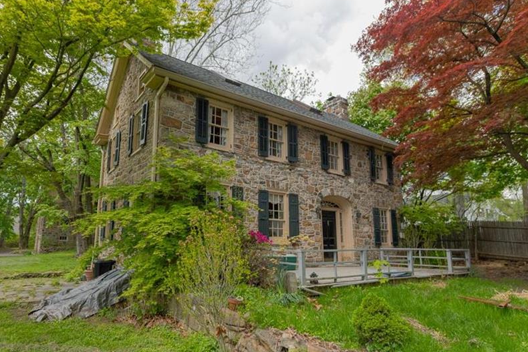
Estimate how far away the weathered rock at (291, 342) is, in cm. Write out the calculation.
Edge pixels: (280, 344), (303, 344)
True size ≈ 27.0 cm
Size in the image = 303 - 280 = 23 px
Focal length ≈ 310 px
Depth = focal length * true size / size in the image = 310 * 27.0 / 23 = 363.9 cm
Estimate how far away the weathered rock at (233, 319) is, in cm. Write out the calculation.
Edge pixels: (223, 316), (246, 320)
True size ≈ 33.4 cm
Size in the image = sqrt((246 - 223)^2 + (320 - 316)^2) = 23 px
Depth = focal length * true size / size in the image = 310 * 33.4 / 23 = 450.2 cm
